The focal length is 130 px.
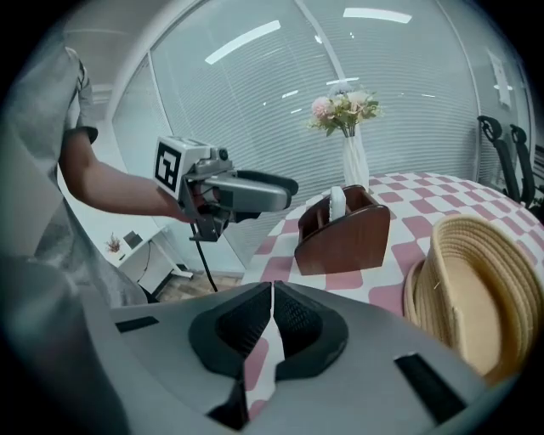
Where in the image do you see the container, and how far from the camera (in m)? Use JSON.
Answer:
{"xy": [344, 235], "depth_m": 0.175}

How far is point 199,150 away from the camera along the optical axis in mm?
140

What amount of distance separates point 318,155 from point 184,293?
6.257 feet

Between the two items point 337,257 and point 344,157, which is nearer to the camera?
point 337,257

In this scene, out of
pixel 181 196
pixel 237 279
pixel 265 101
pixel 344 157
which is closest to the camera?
pixel 181 196

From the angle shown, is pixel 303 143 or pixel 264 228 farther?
pixel 264 228

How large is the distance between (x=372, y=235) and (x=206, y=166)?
0.251 metres

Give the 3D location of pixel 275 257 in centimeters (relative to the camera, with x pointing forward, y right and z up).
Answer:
(31.5, 0.8, -9.8)

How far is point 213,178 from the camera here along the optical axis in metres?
0.138

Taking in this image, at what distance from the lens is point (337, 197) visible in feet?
0.559

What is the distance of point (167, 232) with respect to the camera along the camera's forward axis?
54.44 inches

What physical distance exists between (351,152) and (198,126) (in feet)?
2.966

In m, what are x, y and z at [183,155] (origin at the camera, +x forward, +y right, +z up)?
(0.114, -0.097, 0.068)

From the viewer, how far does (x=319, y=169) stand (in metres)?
0.659

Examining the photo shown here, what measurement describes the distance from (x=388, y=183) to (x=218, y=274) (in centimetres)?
170.0

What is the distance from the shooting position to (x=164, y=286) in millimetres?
1409

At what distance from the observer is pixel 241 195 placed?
0.429ft

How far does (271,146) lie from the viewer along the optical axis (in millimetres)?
658
